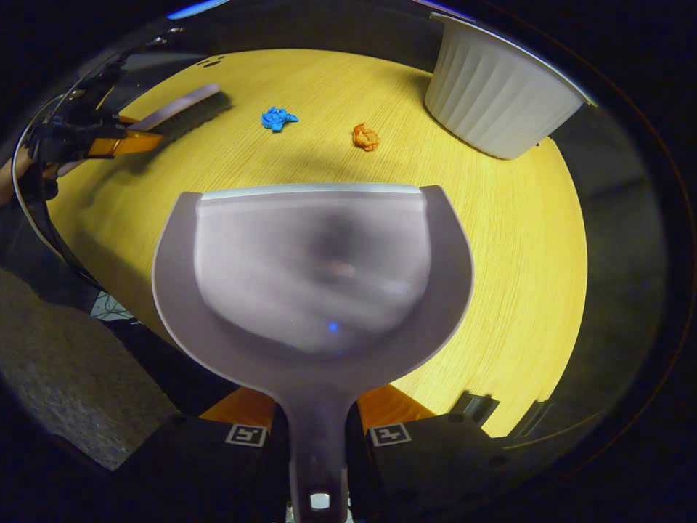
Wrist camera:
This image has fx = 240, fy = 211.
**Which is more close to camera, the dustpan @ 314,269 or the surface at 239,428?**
The surface at 239,428.

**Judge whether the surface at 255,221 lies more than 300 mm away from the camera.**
No.

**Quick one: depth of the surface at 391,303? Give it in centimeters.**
16.0 cm.

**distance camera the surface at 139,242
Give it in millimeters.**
181 mm.

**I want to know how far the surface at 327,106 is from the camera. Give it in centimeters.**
25.4 cm.

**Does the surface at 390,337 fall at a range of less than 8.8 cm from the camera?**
No.

